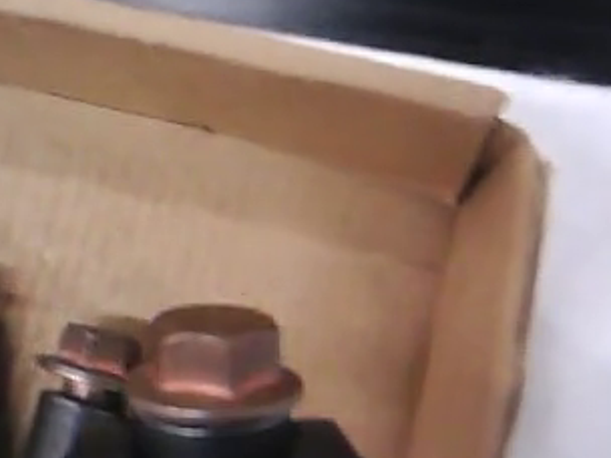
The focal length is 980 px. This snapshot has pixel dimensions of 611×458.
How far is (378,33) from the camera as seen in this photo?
210 mm

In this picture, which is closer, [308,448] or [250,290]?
[308,448]

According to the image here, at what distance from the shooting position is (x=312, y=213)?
201 mm

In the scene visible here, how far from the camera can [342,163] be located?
0.647ft

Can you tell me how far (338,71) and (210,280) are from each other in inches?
2.16

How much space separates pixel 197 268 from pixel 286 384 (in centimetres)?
9.5

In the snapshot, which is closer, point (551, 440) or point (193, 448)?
point (193, 448)

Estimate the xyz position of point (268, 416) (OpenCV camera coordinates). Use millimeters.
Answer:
(-4, 19, 102)

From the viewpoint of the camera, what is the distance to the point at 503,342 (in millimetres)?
161

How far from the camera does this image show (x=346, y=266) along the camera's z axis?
199 mm

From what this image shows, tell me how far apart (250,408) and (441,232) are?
0.103 meters

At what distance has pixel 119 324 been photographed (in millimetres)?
198

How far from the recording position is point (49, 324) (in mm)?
199

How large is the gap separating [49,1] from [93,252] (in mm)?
54

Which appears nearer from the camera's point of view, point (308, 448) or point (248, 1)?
point (308, 448)

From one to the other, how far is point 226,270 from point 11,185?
0.049 meters

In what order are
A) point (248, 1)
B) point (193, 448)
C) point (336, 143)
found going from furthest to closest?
point (248, 1) → point (336, 143) → point (193, 448)

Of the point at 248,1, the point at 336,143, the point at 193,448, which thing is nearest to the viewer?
the point at 193,448

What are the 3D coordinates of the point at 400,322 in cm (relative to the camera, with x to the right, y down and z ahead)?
(1.9, 1.8, 19.7)

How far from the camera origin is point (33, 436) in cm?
18.1

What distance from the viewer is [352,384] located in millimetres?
196

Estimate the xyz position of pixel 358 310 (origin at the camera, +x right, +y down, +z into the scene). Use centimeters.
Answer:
(1.0, 1.6, 19.8)
